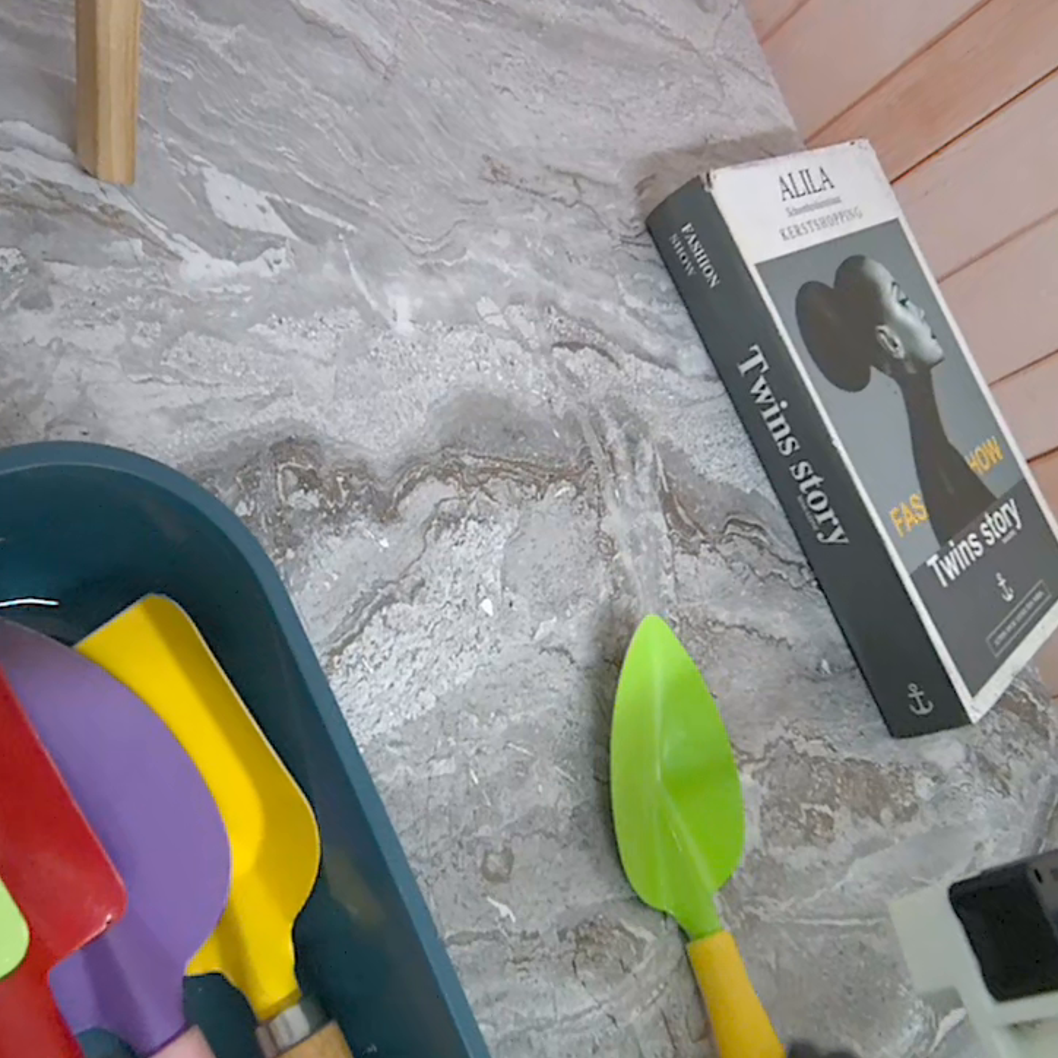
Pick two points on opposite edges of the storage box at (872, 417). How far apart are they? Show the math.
True span ≈ 26.5 cm
Endpoints: (751, 164), (1003, 690)
Span in pixels = √((1003 − 751)² + (690 − 164)²) = 583 px
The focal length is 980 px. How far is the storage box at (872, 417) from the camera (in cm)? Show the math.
Distance from the camera = focal length × true span ÷ span in pixels = 980 × 26.5 ÷ 583 = 44.5 cm
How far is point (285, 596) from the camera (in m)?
0.236
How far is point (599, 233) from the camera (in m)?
0.458
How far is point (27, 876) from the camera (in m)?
0.224
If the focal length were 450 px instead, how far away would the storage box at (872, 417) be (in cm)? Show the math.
Distance from the camera = focal length × true span ÷ span in pixels = 450 × 26.5 ÷ 583 = 20.5 cm
